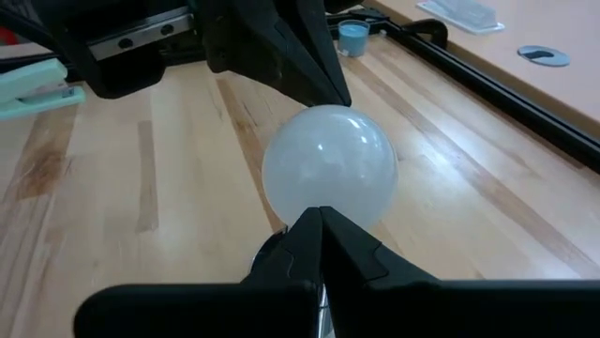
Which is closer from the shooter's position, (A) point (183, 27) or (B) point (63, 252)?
(A) point (183, 27)

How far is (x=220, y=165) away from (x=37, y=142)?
0.219 meters

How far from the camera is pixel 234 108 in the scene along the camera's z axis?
15.45 inches

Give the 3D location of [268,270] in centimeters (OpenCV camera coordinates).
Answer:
(-0.6, 2.1, 6.2)

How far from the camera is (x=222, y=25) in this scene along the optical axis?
0.150 meters

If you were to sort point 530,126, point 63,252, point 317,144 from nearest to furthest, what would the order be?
point 317,144
point 63,252
point 530,126

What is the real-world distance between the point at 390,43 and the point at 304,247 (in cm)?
54.7

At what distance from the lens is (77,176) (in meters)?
0.307

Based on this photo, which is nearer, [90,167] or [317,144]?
[317,144]

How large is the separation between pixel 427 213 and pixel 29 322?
1.038 feet

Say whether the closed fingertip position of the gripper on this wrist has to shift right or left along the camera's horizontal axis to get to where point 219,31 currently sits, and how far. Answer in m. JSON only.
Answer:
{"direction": "left", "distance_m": 0.049}

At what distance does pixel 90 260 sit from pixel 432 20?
0.584m

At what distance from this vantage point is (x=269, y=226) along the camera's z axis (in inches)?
10.45

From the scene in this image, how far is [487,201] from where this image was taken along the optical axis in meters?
0.286

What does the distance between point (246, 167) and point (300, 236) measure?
243mm

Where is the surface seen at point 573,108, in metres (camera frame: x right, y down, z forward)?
(0.355, -0.074, 0.385)

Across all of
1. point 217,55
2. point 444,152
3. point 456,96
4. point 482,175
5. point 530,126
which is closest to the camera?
point 217,55

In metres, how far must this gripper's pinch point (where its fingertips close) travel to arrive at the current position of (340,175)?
0.027

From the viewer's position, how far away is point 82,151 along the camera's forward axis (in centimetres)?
33.2

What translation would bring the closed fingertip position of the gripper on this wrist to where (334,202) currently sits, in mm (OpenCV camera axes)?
(6, -3, 23)

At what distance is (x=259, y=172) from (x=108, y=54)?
187mm

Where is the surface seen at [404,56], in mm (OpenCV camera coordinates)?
(180, -181, 501)

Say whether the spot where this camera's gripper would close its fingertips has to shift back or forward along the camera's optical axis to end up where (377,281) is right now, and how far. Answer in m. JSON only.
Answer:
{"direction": "back", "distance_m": 0.050}

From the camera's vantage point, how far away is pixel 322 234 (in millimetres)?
84

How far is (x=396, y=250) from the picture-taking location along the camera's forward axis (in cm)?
24.9

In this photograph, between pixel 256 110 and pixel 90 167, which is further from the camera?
pixel 256 110

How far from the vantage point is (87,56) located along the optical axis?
0.134 meters
